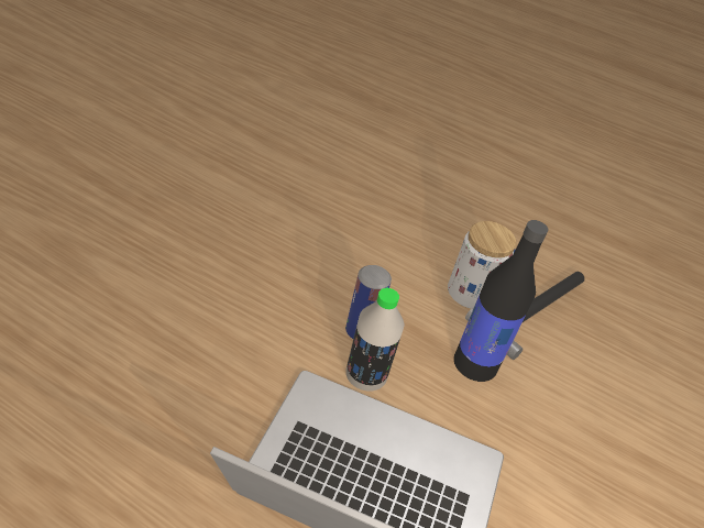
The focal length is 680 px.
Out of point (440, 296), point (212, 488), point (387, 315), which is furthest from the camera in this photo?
point (440, 296)

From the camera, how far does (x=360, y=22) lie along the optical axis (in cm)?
206.0

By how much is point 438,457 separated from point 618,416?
13.19 inches

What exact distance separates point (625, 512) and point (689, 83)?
1.611 metres

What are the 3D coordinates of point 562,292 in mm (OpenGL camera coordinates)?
(395, -53, -1281)

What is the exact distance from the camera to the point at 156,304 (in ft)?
3.691

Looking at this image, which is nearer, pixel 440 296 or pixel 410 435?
pixel 410 435

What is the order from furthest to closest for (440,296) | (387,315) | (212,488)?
1. (440,296)
2. (387,315)
3. (212,488)

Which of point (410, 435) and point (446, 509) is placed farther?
point (410, 435)

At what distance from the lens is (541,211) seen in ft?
4.906

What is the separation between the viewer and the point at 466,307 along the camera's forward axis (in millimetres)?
1233

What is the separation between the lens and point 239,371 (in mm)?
1054

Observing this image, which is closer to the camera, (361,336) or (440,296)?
(361,336)

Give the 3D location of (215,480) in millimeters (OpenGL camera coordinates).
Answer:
(-184, -290, -918)

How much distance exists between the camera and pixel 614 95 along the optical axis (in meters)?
1.980

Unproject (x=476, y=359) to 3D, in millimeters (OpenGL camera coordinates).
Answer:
(198, -151, -1084)

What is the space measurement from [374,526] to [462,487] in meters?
0.296

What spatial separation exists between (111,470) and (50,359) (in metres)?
0.215

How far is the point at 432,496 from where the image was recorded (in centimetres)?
93.8

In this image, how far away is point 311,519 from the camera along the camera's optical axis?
32.89 inches

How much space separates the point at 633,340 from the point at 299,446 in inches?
26.05

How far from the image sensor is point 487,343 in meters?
1.055

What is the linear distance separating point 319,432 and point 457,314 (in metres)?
0.368
